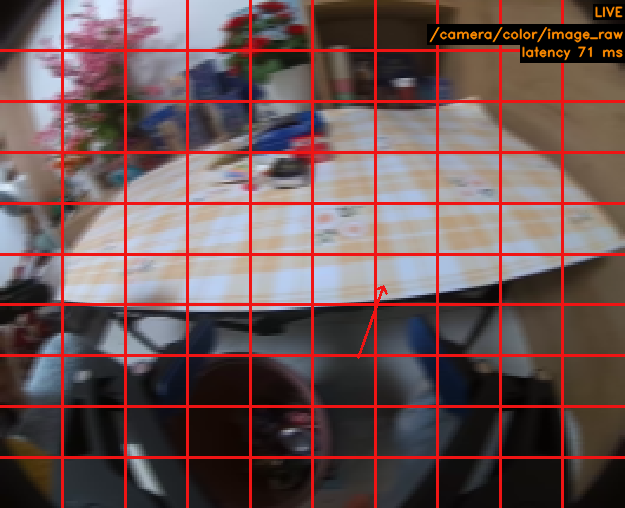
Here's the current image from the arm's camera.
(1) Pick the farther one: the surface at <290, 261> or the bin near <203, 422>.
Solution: the bin near <203, 422>
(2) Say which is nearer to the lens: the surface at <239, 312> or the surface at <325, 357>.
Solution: the surface at <239, 312>
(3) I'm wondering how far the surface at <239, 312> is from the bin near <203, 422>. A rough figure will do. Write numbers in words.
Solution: three hundred nine millimetres
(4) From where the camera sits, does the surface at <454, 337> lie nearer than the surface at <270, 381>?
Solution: no
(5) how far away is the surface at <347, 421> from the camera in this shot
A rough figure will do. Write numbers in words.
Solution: four hundred eighty-eight millimetres
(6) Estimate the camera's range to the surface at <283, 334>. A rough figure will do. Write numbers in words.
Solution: seven hundred nine millimetres
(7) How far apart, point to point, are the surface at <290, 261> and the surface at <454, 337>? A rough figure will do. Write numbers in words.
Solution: five hundred eighty-four millimetres
